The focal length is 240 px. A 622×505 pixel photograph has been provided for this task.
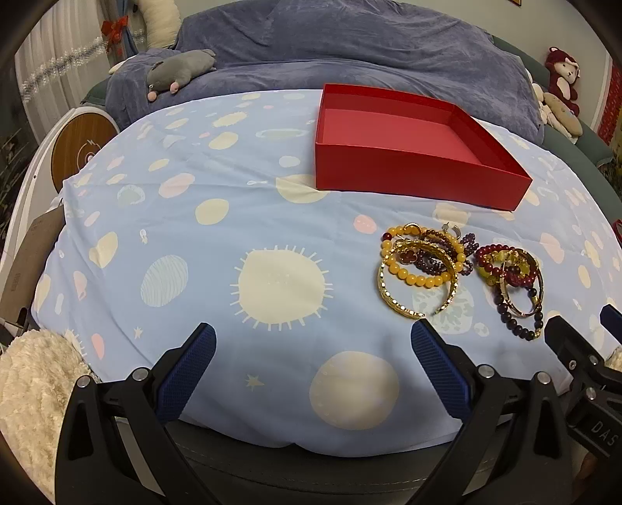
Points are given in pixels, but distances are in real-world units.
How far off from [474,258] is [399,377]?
12.3 centimetres

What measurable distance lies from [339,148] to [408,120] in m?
0.257

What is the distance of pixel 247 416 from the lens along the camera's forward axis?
4.23 inches

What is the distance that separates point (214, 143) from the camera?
29.4 centimetres

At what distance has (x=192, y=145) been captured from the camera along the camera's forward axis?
296 millimetres

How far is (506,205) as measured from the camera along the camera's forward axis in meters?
0.200

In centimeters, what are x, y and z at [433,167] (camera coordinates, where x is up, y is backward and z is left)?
(7.5, -18.3, -10.8)

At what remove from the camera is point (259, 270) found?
16.7 cm

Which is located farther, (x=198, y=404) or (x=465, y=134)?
(x=465, y=134)

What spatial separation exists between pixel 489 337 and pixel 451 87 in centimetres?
114.2

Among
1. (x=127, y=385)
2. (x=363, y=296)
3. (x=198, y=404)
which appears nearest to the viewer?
(x=127, y=385)

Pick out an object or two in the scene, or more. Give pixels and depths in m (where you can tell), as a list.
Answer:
- fluffy white rug [30,380]
- grey plush mouse [179,72]: 0.737 m
- dark bead bracelet [518,326]
- round wooden disc [84,150]
- empty red box [411,155]: 0.177 m
- gold cuff [404,303]: 0.150 m

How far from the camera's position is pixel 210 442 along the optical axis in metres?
0.098

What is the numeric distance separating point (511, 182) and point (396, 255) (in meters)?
0.161

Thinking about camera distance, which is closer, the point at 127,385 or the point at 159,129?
the point at 127,385

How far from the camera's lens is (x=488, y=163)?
0.811ft

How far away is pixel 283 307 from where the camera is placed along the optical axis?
0.492 ft

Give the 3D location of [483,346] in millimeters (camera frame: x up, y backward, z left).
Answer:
(-66, -125, -120)
